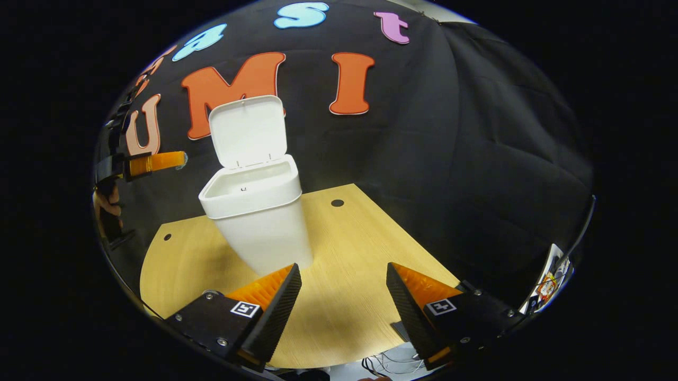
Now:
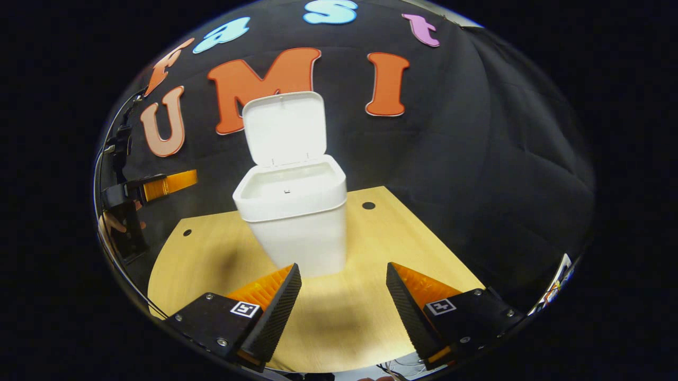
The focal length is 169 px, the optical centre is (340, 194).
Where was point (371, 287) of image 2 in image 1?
[344, 283]
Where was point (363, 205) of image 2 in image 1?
[332, 203]
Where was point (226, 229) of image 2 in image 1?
[202, 232]
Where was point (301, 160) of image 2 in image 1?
[265, 161]
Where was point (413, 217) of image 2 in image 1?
[382, 212]
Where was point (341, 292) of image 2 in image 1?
[310, 288]
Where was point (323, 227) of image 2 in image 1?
[282, 222]
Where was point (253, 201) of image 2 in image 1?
[217, 199]
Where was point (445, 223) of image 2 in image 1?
[418, 217]
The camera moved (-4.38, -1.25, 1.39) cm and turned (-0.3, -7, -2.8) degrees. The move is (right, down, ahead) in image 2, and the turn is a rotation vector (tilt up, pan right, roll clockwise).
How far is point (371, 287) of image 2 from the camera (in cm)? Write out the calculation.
Same point in image 1: (344, 283)
Lens distortion: too large to triangulate
Depth by eye ≈ 35.8 cm
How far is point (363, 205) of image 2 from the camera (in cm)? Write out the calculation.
Same point in image 1: (332, 203)
Lens distortion: small
Without the rotation = (332, 203) rotated by (0.3, 7, 2.8) degrees = (352, 202)
Shift in x = 352 - 363 = -11 px
Pixels from centre = 352 - 340 = 12 px
Depth = (focal length · move right - pixels from centre · move ahead) / shift = (169 · (-4.38) - 12 · 1.39) / (-11) = (-740.22 - 16.68) / (-11) = -756.9 / (-11) = 68.8 cm
